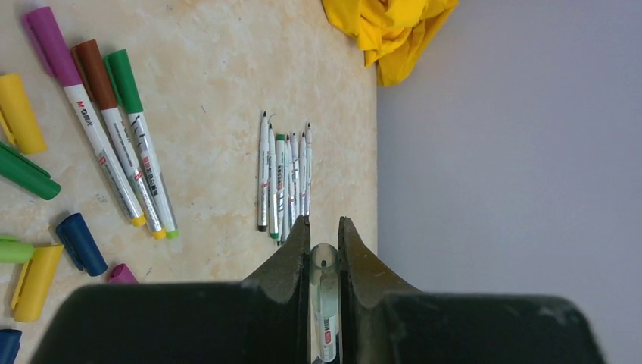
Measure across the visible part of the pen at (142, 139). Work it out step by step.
Real size ≈ 13.8 cm
Edge pixels: (114, 52), (174, 237)
Size in pixels = √((174 − 114)² + (237 − 52)²) = 194 px
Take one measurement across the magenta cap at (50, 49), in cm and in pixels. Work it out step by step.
Real size ≈ 1.6 cm
Edge pixels: (38, 55), (65, 43)
Size in pixels = √((65 − 38)² + (55 − 43)²) = 30 px
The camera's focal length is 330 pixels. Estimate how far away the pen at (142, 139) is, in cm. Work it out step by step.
Depth = focal length × real size / size in pixels = 330 × 13.8 / 194 = 23.5 cm
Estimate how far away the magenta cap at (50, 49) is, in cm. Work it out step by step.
Depth = focal length × real size / size in pixels = 330 × 1.6 / 30 = 17.6 cm
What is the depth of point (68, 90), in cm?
19.2
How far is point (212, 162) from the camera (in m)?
0.306
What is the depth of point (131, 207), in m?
0.226
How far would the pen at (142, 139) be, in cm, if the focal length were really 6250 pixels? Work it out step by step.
Depth = focal length × real size / size in pixels = 6250 × 13.8 / 194 = 444.6 cm
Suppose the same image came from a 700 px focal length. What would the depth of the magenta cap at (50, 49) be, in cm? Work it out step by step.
Depth = focal length × real size / size in pixels = 700 × 1.6 / 30 = 37.3 cm
